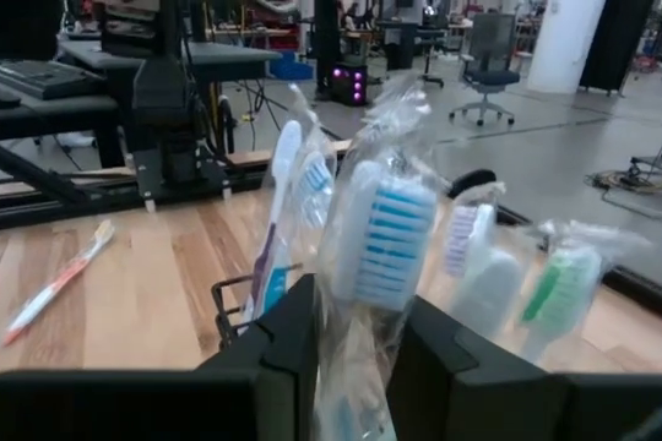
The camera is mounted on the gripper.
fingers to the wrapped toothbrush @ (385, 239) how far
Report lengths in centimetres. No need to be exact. 4 centimetres
